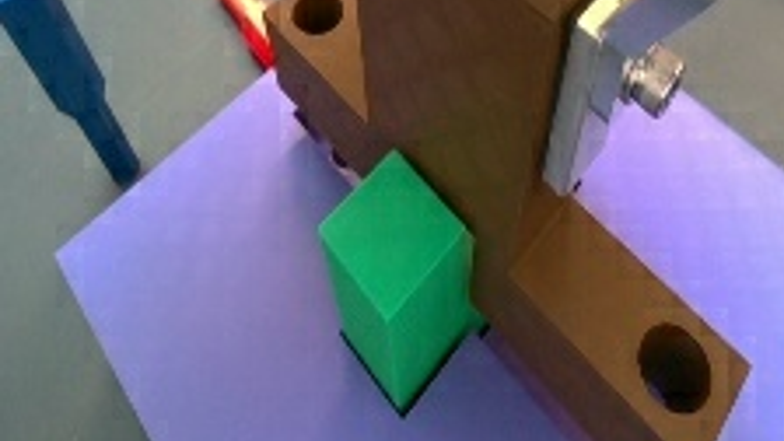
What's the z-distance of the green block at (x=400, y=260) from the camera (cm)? About 15.2cm
